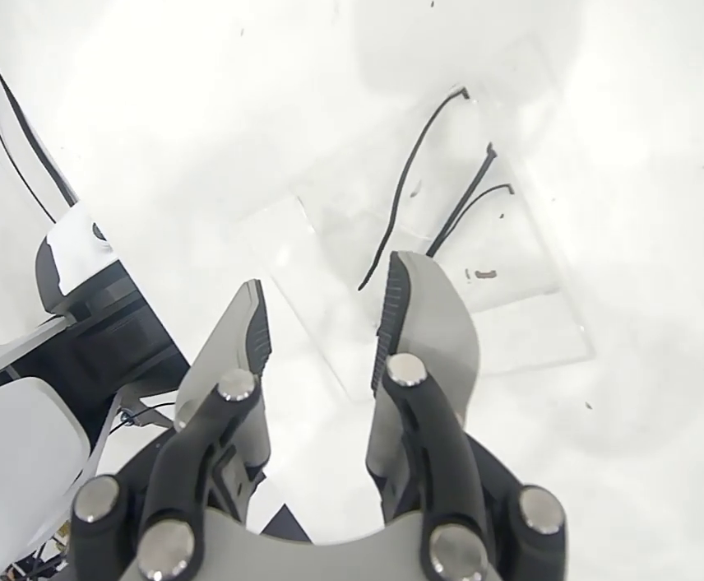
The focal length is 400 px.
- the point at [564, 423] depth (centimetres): 18.9
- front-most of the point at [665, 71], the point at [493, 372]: point at [665, 71]
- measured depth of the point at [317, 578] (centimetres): 5.7
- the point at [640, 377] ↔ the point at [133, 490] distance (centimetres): 18.3
